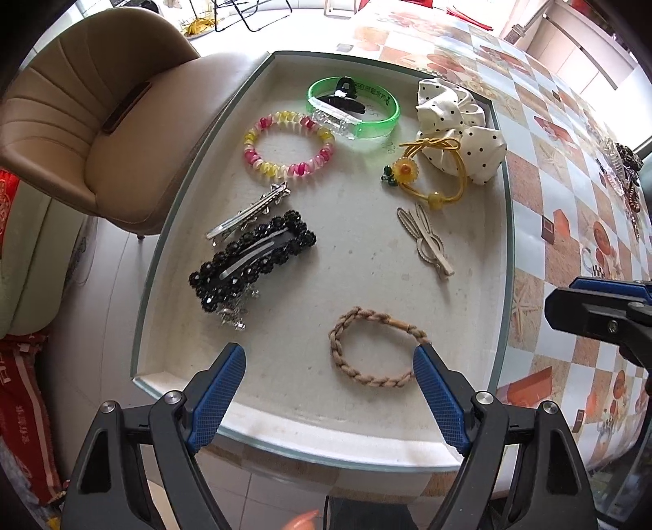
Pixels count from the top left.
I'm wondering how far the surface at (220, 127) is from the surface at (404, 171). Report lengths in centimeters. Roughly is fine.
14 centimeters
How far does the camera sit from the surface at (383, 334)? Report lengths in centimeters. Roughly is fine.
About 15 centimeters.
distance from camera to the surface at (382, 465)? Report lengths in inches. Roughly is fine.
I'd estimate 4 inches.
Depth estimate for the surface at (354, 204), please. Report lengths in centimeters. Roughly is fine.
16 centimeters or so.
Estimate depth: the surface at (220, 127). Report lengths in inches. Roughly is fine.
Around 6 inches.
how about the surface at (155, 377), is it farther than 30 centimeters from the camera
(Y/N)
N
